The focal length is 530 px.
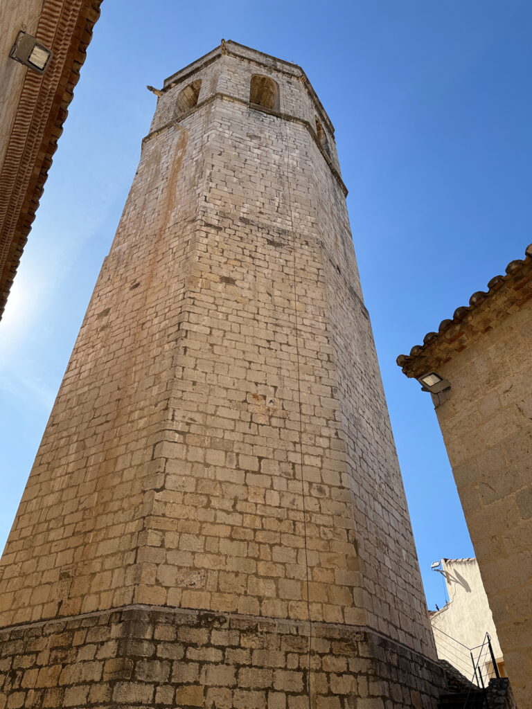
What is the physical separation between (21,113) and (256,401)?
3833mm

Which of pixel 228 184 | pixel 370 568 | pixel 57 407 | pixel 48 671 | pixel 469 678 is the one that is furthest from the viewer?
pixel 469 678

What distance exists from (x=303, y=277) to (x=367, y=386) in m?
2.08

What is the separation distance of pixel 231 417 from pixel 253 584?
1.85 metres

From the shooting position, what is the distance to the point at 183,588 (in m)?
4.83

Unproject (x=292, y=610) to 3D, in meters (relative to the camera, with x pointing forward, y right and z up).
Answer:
(5.07, 0.26, -2.47)

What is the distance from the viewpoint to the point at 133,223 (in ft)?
31.8

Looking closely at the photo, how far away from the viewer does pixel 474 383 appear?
4598mm

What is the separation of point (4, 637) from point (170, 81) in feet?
43.8

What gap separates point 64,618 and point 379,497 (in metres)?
4.10

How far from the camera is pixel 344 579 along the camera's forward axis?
17.7 feet

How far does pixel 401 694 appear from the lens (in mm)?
5234

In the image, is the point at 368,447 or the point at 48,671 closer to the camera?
the point at 48,671

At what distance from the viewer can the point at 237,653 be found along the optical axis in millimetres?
4641

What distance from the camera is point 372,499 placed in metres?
6.80

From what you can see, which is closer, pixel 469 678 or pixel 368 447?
pixel 368 447

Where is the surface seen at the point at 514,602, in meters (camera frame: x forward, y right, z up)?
(3.63, 1.72, -1.72)

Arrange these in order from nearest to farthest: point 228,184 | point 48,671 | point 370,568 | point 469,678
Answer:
point 48,671
point 370,568
point 228,184
point 469,678

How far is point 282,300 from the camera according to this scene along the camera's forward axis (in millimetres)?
7812

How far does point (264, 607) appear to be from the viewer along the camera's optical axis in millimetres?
5012

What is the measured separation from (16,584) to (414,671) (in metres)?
4.45

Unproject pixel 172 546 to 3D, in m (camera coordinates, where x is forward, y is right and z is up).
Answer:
(5.03, -0.89, -1.84)

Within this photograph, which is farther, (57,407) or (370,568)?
(57,407)
